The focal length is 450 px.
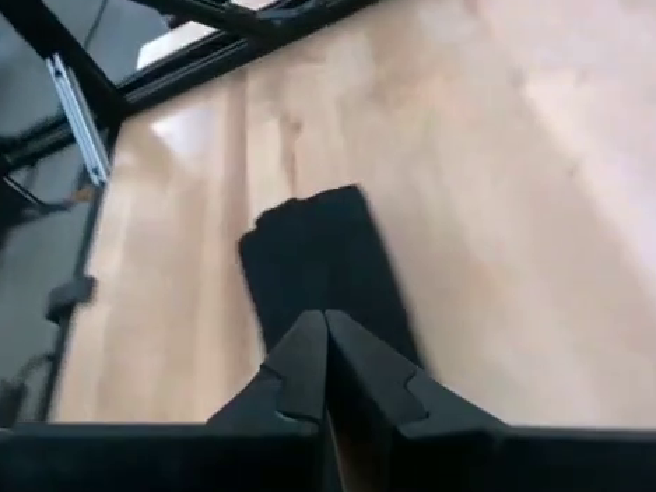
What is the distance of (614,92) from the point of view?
1.050ft

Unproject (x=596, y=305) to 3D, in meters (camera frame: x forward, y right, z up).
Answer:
(0.251, 0.141, -0.032)

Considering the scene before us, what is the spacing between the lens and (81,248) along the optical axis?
44.7cm

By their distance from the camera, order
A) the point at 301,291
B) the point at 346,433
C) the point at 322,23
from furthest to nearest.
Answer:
the point at 322,23, the point at 301,291, the point at 346,433

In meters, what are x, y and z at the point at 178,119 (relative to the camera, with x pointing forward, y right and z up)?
(0.510, -0.174, 0.147)

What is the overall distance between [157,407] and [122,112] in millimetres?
400

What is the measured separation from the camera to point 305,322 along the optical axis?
0.314 feet

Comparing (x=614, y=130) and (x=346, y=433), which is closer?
(x=346, y=433)

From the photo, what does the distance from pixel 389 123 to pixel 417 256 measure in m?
0.133

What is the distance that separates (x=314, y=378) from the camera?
70mm

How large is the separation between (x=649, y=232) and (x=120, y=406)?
0.357m

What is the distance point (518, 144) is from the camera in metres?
0.325

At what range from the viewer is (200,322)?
338mm

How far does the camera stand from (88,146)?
0.497 m

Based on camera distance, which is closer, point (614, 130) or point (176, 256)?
point (614, 130)

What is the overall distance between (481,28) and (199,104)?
301 millimetres

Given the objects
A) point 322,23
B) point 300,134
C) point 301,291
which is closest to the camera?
point 301,291

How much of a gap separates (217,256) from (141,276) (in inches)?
3.12

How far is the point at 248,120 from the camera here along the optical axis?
0.458 m

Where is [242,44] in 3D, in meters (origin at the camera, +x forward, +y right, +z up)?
(0.513, -0.099, 0.233)

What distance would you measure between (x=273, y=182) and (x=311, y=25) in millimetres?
215

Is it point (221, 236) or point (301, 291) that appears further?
point (221, 236)

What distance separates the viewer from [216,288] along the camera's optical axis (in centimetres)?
35.0
